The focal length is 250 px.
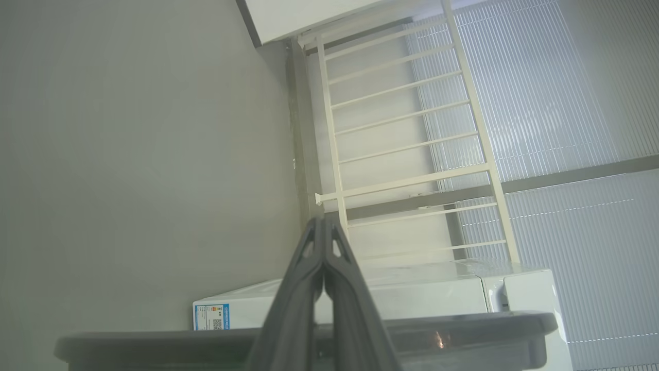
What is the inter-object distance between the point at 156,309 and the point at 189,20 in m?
0.90

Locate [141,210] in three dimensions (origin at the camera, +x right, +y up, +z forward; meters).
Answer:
(-0.422, -0.068, 0.548)

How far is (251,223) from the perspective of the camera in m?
0.88

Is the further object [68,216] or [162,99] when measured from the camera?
[162,99]

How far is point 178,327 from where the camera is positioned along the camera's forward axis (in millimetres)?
567

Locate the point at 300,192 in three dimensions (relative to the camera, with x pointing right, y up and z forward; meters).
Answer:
(-0.147, -0.062, 1.251)

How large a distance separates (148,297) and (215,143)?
0.48 metres

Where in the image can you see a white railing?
[406,149]

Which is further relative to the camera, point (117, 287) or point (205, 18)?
point (205, 18)

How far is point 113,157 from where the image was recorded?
51.6 centimetres

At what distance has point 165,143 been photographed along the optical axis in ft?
2.12

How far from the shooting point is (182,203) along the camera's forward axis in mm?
651

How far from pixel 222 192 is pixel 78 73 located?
43.7 centimetres

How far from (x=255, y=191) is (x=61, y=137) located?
0.57 meters

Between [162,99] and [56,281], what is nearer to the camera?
[56,281]

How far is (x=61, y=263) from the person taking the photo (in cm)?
39.4

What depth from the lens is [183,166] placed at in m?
0.68

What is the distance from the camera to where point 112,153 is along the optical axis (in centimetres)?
51.7
